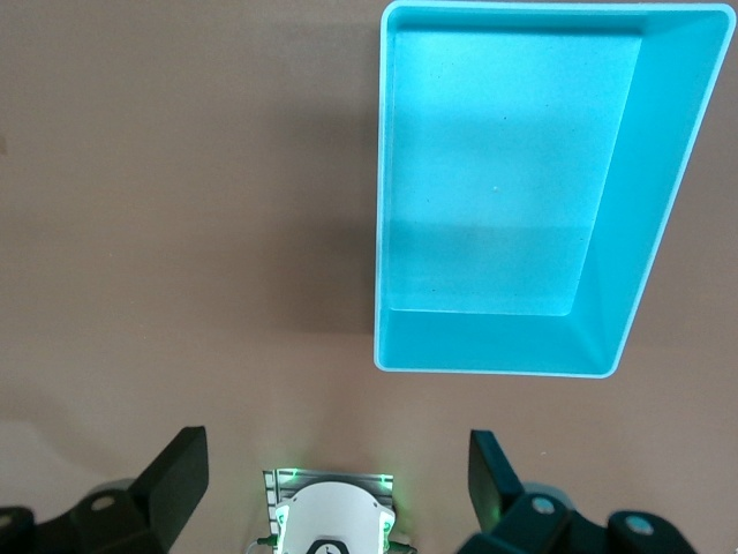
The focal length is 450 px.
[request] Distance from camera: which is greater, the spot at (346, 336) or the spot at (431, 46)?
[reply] The spot at (346, 336)
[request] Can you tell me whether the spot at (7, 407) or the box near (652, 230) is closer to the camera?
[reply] The box near (652, 230)
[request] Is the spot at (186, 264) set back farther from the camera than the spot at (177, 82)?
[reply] Yes
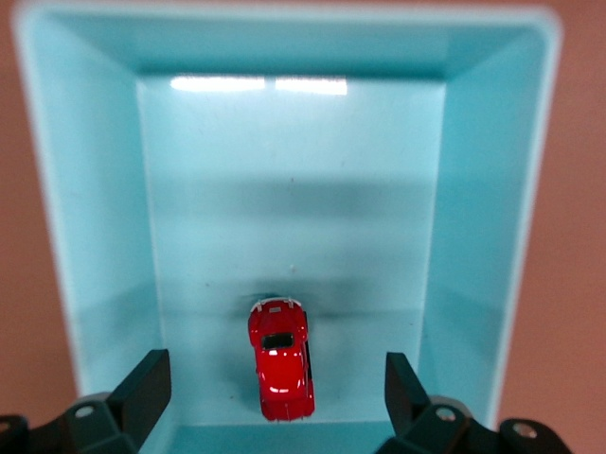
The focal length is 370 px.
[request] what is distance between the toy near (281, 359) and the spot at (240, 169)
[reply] 14.3 centimeters
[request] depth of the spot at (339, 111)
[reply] 26.6 centimeters
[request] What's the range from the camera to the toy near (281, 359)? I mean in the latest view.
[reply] 26.6 centimeters
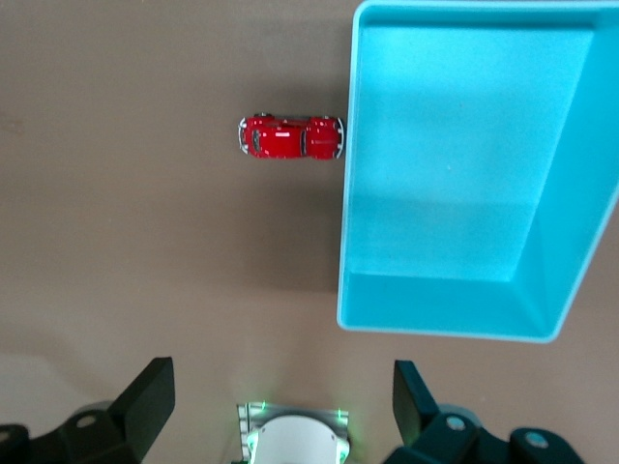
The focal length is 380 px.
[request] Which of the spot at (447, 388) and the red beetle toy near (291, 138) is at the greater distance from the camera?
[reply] The spot at (447, 388)
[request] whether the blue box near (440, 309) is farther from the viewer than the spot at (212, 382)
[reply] No
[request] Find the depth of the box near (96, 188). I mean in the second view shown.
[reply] 21.0 centimeters
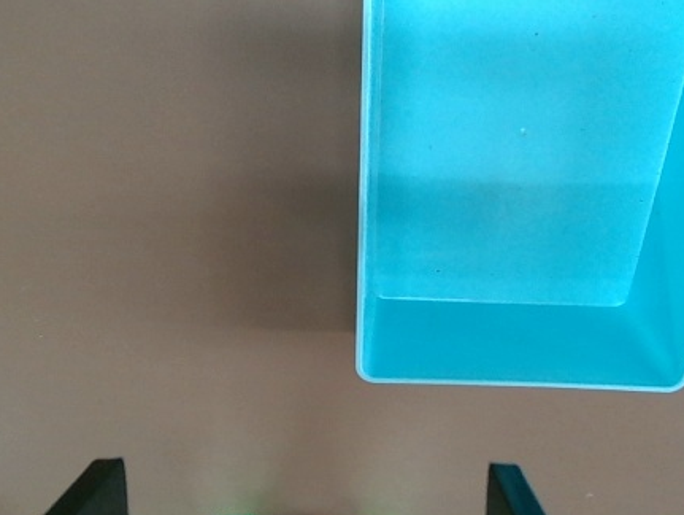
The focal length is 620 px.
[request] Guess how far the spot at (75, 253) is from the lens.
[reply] 52.4 centimeters
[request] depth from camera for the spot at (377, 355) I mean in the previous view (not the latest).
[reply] 57.2 centimeters
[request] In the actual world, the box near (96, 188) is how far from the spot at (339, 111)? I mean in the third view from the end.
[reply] 16.8 centimeters
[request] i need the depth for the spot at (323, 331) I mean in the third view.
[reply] 55.6 centimeters
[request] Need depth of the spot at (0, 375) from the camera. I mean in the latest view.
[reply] 59.0 centimeters
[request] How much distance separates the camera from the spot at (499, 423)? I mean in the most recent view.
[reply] 59.0 centimeters
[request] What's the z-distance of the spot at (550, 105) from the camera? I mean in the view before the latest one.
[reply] 38.8 centimeters
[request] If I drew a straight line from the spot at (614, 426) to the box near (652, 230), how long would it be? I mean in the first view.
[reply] 34.5 centimeters
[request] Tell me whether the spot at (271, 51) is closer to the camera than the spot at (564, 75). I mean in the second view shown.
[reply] Yes
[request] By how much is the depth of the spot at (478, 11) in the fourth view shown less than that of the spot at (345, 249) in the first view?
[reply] 7.5 centimeters
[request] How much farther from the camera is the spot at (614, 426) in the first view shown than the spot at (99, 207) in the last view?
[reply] 10.4 centimeters
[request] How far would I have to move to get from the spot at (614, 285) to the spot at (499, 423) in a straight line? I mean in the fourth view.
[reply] 17.5 centimeters
